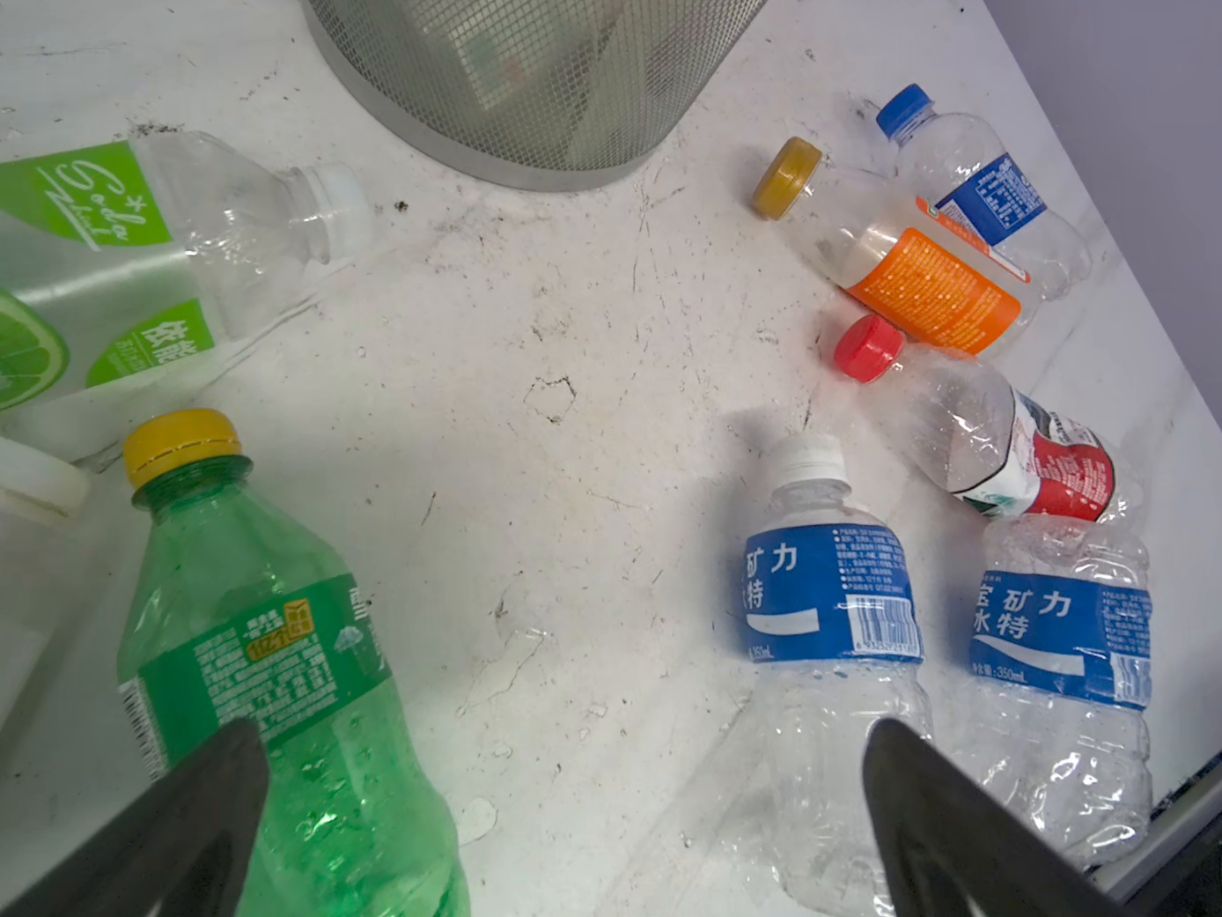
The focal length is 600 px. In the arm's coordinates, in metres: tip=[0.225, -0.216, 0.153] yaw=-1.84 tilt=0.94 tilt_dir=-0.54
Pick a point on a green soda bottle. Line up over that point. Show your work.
Green soda bottle: pixel (247, 636)
Where the gripper would land: (432, 731)
Error right in the picture ~ -0.057 m
Error up in the picture ~ 0.023 m
Picture right, in the arm's axes = (cos(yaw), sin(yaw)) = (cos(-1.84), sin(-1.84)) = (-0.266, -0.964)
Picture up, in the arm's axes = (-sin(yaw), cos(yaw)) = (0.964, -0.266)
Move = error right * picture right + error up * picture up = -0.057 * (-0.266, -0.964) + 0.023 * (0.964, -0.266) = (0.037, 0.049) m
New position = tip + move = (0.225, -0.216) + (0.037, 0.049) = (0.262, -0.167) m
Distance to move = sqrt(0.037**2 + 0.049**2) = 0.061 m
Lined up to begin with (within 0.02 m)? 0.061 >= 0.02, so no
